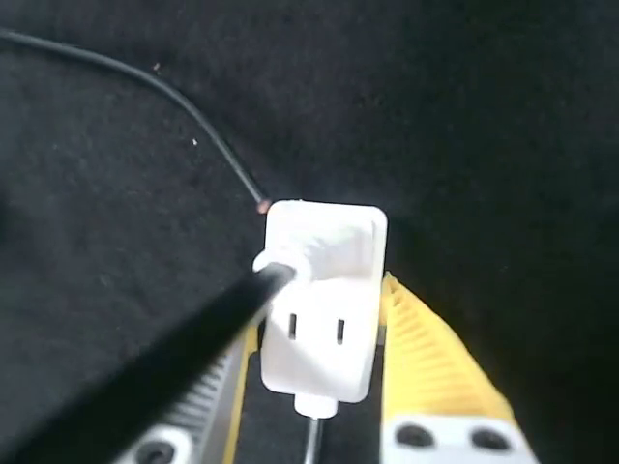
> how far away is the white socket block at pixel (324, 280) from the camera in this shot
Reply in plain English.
The distance between the lens and the white socket block at pixel (324, 280) is 108 millimeters.
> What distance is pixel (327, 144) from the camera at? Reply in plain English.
From the lens, pixel (327, 144) is about 131 millimeters away.
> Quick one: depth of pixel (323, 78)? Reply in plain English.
Seen from the camera, pixel (323, 78) lies at a depth of 131 millimeters.
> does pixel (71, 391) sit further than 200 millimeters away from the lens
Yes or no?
no
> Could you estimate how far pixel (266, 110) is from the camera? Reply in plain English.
The depth of pixel (266, 110) is 132 millimeters.
